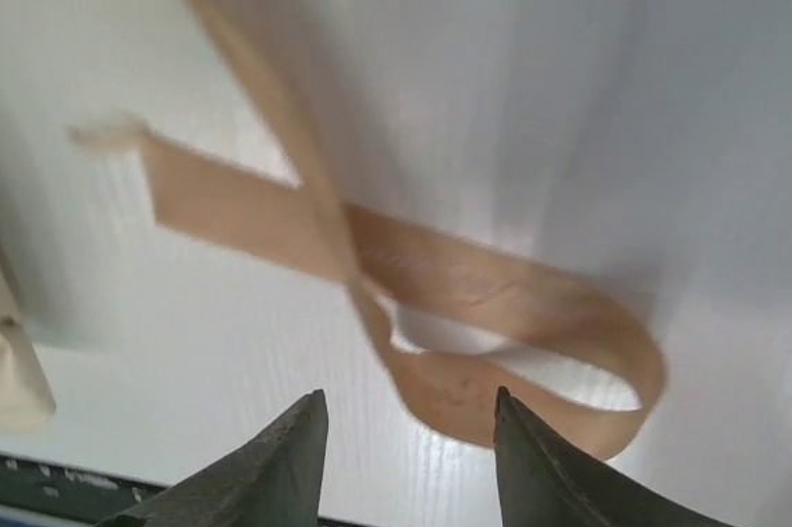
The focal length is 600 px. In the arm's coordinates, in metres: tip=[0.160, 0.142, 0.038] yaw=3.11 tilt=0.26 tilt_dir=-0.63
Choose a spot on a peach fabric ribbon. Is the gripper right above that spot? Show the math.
Peach fabric ribbon: at (475, 282)
Going straight down, the gripper lands at: (431, 327)
Offset right in the picture ≈ 0.010 m
Offset up in the picture ≈ 0.017 m
Picture right, in the arm's axes = (cos(yaw), sin(yaw)) = (cos(3.11), sin(3.11)) = (-1.000, 0.032)
Picture up, in the arm's axes = (-sin(yaw), cos(yaw)) = (-0.032, -1.000)
Move = offset right × picture right + offset up × picture up = 0.010 × (-1.000, 0.032) + 0.017 × (-0.032, -1.000) = (-0.011, -0.017) m
Target = tip + move = (0.160, 0.142) + (-0.011, -0.017) = (0.149, 0.125) m
Length of the move = √((-0.011)² + (-0.017)²) = 0.02025 m
Lined up (within 0.02 m)? 0.02025 ≥ 0.02, so no
